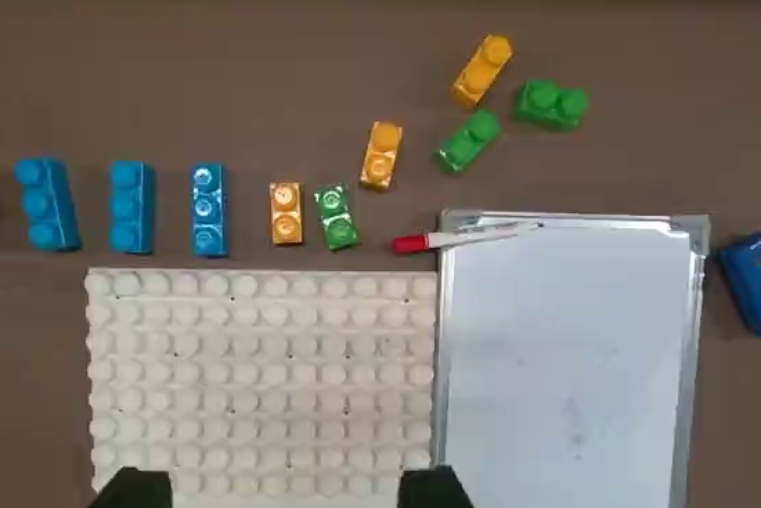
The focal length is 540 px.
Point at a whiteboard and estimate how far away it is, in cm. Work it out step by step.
Pixel: (561, 388)
Edges: (433, 399), (692, 406)
Size in the image = √((692 − 433)² + (406 − 399)²) = 259 px
Physical size ≈ 29.4 cm
Depth = focal length × physical size ÷ size in the image = 540 × 29.4 ÷ 259 = 61.3 cm
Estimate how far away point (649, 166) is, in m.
0.588
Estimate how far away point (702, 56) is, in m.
0.576
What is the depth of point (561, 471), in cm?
60.0
